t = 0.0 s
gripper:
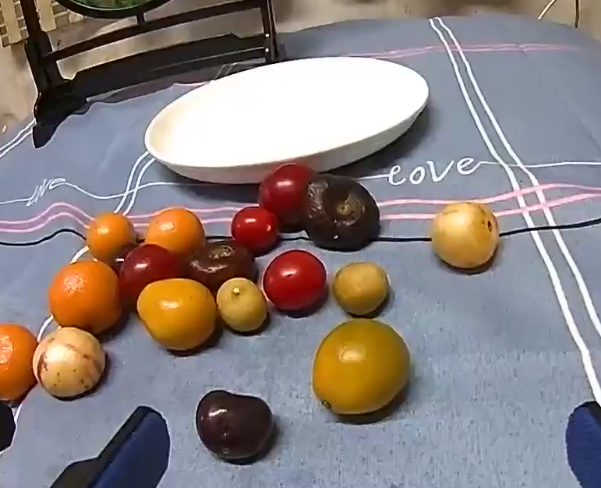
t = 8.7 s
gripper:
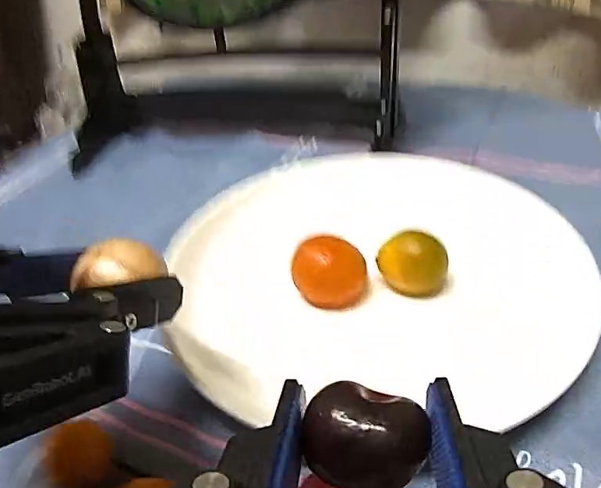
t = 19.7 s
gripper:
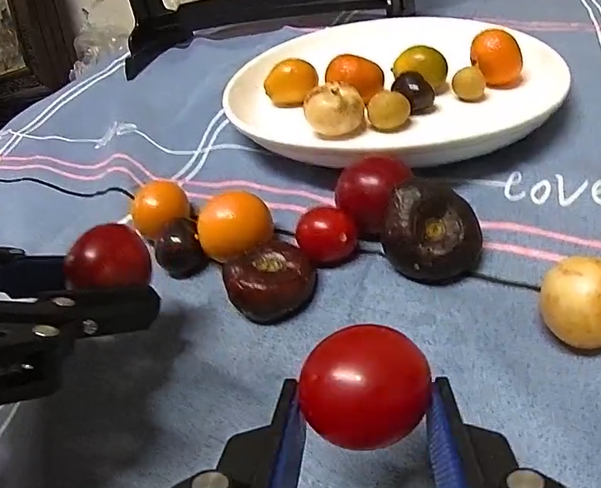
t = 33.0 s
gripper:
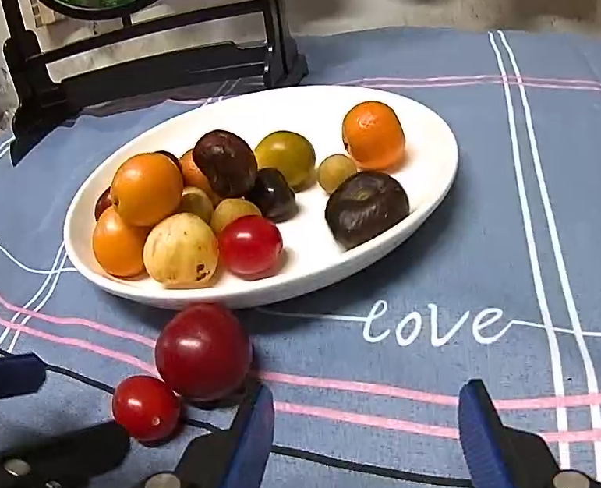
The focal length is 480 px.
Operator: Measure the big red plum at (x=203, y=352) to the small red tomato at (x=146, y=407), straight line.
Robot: Approximately 3.3 cm.
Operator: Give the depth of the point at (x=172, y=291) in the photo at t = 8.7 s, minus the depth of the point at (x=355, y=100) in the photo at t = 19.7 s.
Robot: -12.4 cm.
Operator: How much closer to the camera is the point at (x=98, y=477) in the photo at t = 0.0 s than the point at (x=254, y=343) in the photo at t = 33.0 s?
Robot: 14.8 cm.
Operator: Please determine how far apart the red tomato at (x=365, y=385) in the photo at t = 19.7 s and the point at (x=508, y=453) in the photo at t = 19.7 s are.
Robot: Approximately 3.7 cm.
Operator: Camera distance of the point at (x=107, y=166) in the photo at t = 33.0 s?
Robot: Approximately 34.8 cm.
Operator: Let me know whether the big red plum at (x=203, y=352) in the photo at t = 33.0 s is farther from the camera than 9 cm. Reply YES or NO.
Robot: YES.
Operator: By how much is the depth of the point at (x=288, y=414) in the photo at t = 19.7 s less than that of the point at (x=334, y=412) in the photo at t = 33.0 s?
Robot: 7.9 cm.
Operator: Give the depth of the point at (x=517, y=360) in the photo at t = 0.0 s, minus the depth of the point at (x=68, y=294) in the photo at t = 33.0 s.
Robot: -8.5 cm.
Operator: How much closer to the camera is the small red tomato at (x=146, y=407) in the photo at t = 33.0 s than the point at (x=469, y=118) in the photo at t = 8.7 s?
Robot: 30.4 cm.
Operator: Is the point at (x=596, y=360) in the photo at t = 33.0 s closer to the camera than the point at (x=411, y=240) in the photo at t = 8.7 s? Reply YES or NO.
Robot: YES.
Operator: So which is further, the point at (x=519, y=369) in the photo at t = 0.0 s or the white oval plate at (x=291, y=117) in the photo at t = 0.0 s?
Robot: The white oval plate at (x=291, y=117) in the photo at t = 0.0 s.
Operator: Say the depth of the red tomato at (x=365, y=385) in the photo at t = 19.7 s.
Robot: Approximately 10.7 cm.
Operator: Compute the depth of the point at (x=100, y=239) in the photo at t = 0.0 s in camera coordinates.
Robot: Approximately 31.0 cm.
